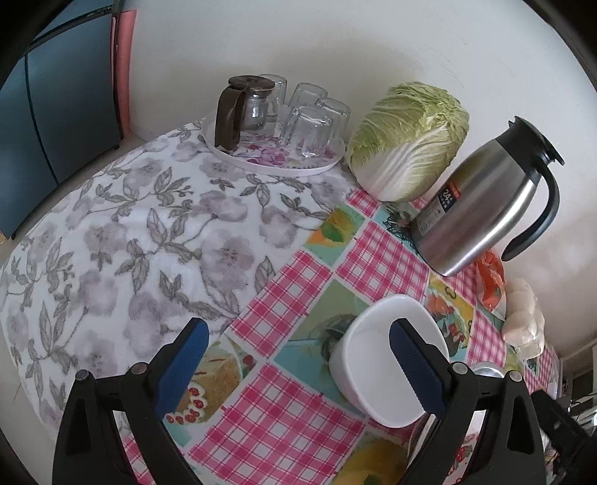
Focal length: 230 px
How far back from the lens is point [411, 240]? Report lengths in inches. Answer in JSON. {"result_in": 13.5}
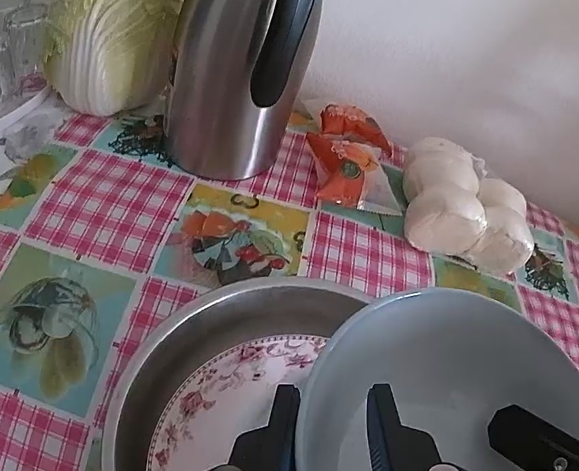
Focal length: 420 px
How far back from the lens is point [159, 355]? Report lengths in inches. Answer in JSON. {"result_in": 8.7}
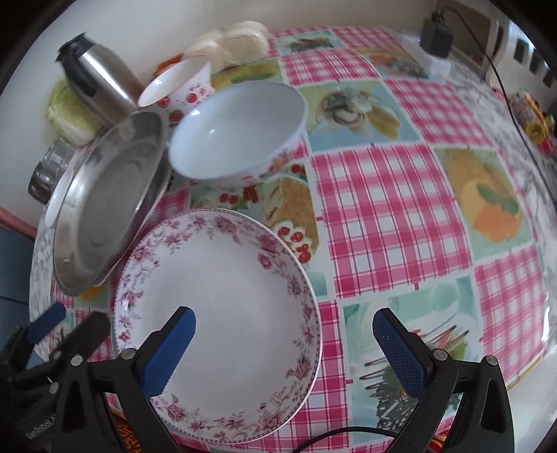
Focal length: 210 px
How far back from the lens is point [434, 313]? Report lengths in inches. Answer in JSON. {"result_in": 4.9}
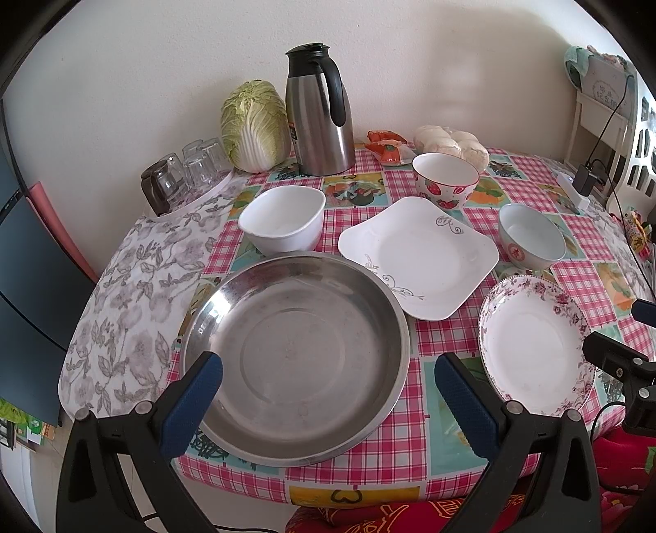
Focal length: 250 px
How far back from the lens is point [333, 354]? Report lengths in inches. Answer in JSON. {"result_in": 9.8}
